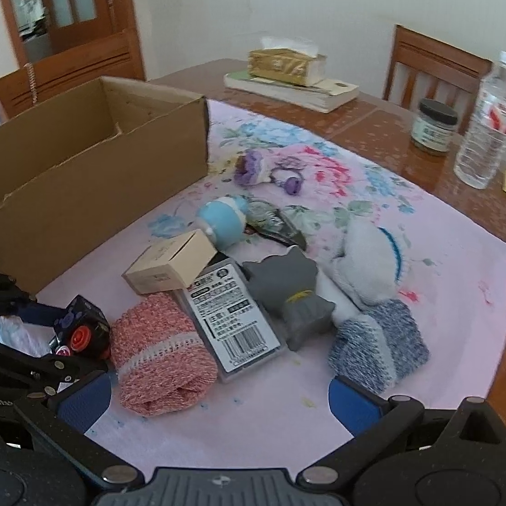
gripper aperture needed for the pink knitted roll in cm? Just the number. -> 6.4
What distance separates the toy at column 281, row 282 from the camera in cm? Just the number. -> 24.8
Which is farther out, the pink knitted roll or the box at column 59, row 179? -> box
